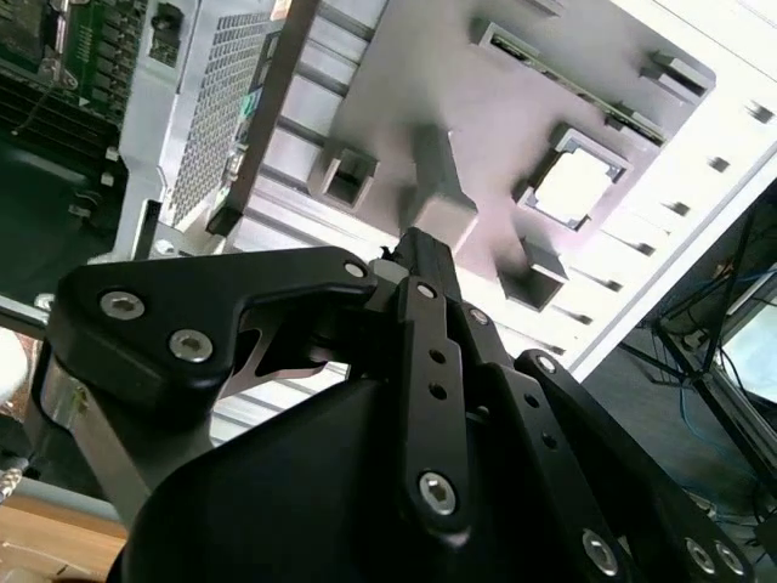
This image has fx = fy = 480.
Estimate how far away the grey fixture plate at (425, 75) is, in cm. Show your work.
True span ~ 21.5 cm
Edge pixels: (365, 55), (635, 181)
Apparent span = sqrt((635 - 365)**2 + (181 - 55)**2) = 298 px
Distance = focal length * true span / apparent span = 480 * 21.5 / 298 = 34.6 cm
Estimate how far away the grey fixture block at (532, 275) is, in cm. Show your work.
True span ~ 4.9 cm
Edge pixels: (514, 301), (550, 252)
Apparent span = sqrt((550 - 514)**2 + (301 - 252)**2) = 61 px
Distance = focal length * true span / apparent span = 480 * 4.9 / 61 = 38.6 cm
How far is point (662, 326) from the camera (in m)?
1.267
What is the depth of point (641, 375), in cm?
151.6
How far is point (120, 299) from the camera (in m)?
0.075
